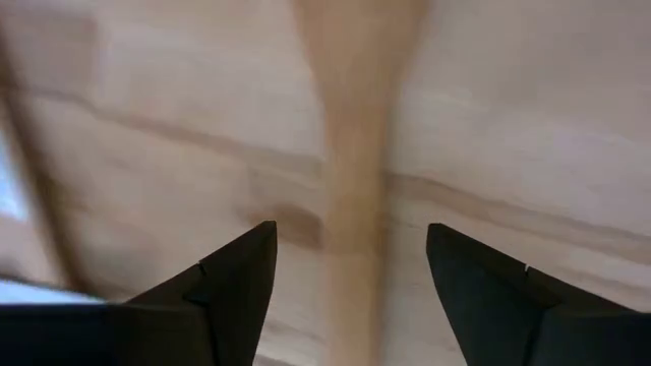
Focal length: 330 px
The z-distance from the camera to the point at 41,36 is 5.7 inches.
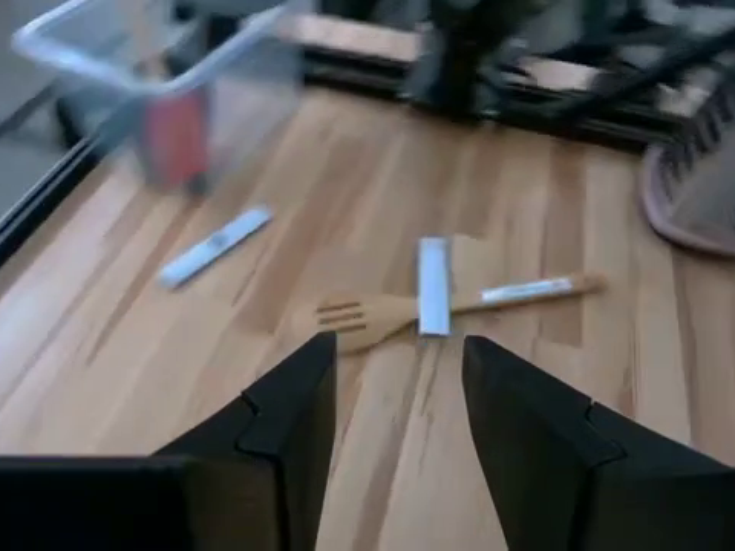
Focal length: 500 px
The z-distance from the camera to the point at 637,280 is 19.4 inches.
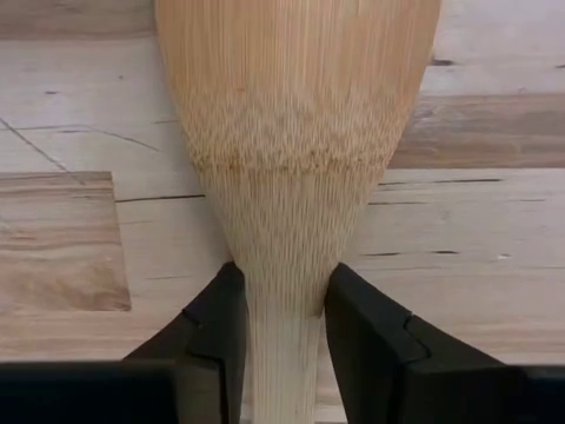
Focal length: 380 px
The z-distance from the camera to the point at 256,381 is 4.0 inches.
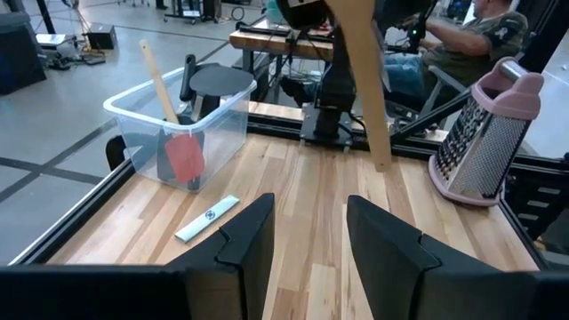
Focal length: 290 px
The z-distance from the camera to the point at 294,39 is 64.0 inches.
